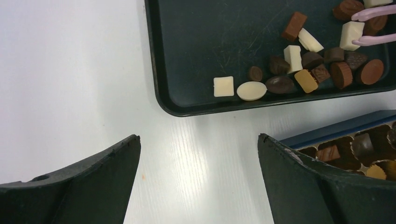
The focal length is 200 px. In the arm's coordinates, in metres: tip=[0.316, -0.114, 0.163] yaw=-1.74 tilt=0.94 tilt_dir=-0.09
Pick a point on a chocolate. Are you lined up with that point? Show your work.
Chocolate: at (306, 81)
Going straight down, the gripper lands at: (211, 130)
Error right in the picture ≈ 0.130 m
Error up in the picture ≈ 0.067 m
Picture right, in the arm's axes = (cos(yaw), sin(yaw)) = (cos(-1.74), sin(-1.74)) = (-0.168, -0.986)
Picture up, in the arm's axes = (-sin(yaw), cos(yaw)) = (0.986, -0.168)
Move = error right · picture right + error up · picture up = 0.130 · (-0.168, -0.986) + 0.067 · (0.986, -0.168) = (0.044, -0.139) m
Goal = tip + move = (0.316, -0.114) + (0.044, -0.139) = (0.360, -0.253) m
Length of the move = √(0.044² + (-0.139)²) = 0.146 m
Lined up (within 0.02 m)? 0.146 ≥ 0.02, so no
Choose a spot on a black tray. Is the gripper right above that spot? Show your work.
Black tray: at (186, 56)
Going straight down, the gripper lands at: (211, 130)
Error right in the picture ≈ -0.037 m
Error up in the picture ≈ 0.113 m
Picture right, in the arm's axes = (cos(yaw), sin(yaw)) = (cos(-1.74), sin(-1.74)) = (-0.168, -0.986)
Picture up, in the arm's axes = (-sin(yaw), cos(yaw)) = (0.986, -0.168)
Move = error right · picture right + error up · picture up = -0.037 · (-0.168, -0.986) + 0.113 · (0.986, -0.168) = (0.118, 0.017) m
Goal = tip + move = (0.316, -0.114) + (0.118, 0.017) = (0.434, -0.097) m
Length of the move = √(0.118² + 0.017²) = 0.119 m
Lined up (within 0.02 m)? 0.119 ≥ 0.02, so no
